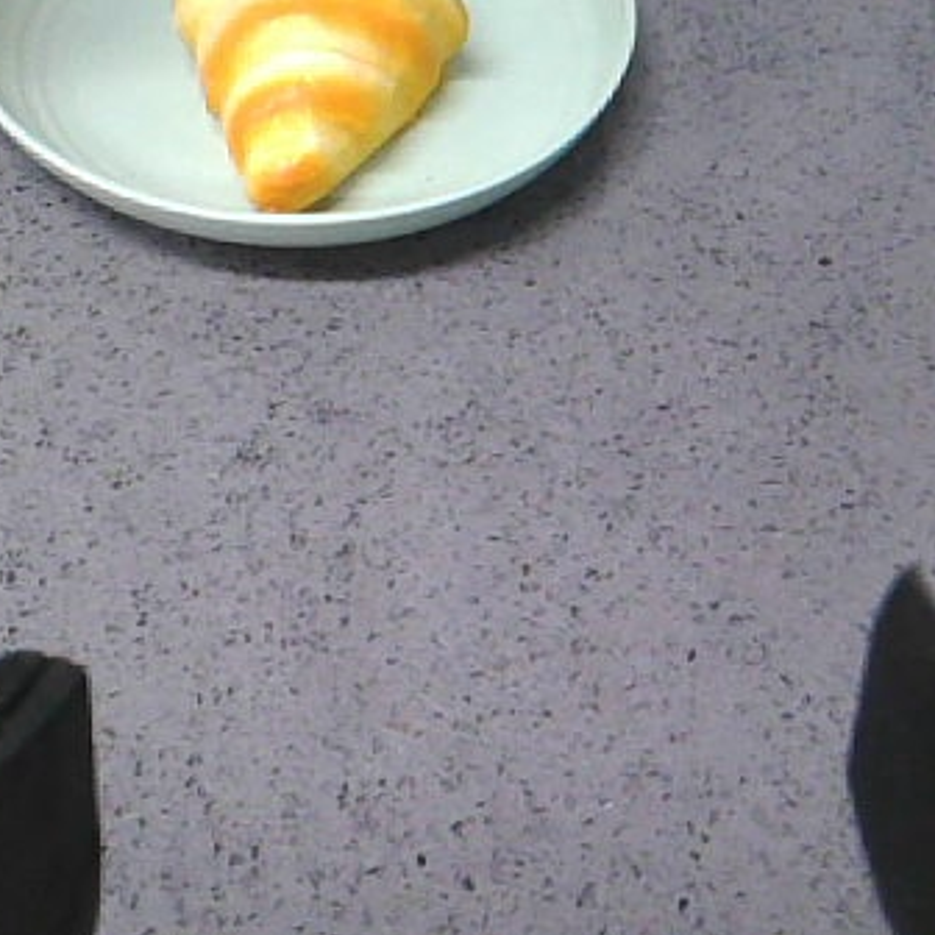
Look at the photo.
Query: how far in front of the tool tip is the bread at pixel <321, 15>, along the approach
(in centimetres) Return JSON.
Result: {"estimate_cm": 28.0}
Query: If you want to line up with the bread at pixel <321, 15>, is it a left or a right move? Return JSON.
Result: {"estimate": "left"}
